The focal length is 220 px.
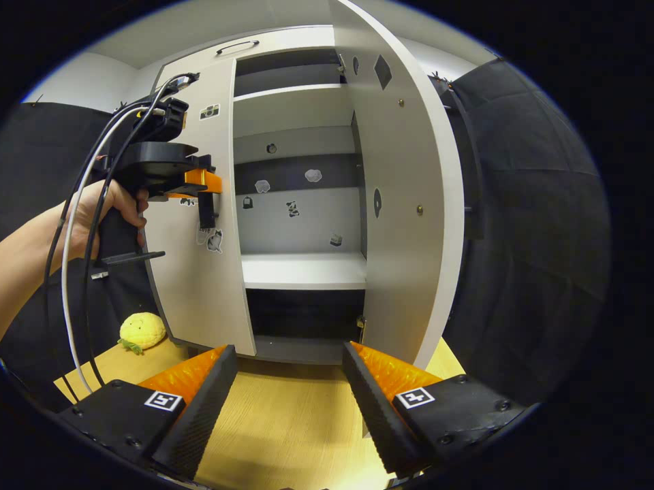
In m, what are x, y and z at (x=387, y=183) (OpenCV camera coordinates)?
(0.069, -0.076, 0.225)

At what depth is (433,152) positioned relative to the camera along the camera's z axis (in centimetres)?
11.3

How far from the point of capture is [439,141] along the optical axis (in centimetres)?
10.5

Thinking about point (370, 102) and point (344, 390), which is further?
point (344, 390)

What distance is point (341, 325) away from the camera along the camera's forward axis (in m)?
0.555

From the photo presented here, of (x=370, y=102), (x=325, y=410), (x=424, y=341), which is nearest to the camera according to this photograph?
(x=424, y=341)

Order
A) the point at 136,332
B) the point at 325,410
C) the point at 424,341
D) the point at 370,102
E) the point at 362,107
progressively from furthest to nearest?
the point at 136,332, the point at 325,410, the point at 362,107, the point at 370,102, the point at 424,341

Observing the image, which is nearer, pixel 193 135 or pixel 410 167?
pixel 410 167

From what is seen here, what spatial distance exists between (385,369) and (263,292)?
60.7 centimetres

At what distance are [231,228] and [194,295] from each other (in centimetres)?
19.4

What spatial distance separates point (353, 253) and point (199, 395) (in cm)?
56.7

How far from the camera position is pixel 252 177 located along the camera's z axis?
60.4 centimetres

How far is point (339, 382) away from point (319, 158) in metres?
0.682

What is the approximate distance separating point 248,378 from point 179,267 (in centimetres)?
36.1

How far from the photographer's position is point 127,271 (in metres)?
0.644

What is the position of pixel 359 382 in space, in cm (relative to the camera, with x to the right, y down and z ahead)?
(2.3, 9.0, 10.3)

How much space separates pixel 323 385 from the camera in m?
0.423

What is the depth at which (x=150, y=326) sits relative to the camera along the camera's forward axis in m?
0.506

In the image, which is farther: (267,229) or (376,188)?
(267,229)

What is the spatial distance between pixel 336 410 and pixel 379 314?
0.971 feet

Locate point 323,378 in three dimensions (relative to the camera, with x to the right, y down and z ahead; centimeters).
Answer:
(0.7, 37.4, 45.1)

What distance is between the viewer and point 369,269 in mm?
357

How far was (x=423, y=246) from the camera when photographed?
0.494 feet
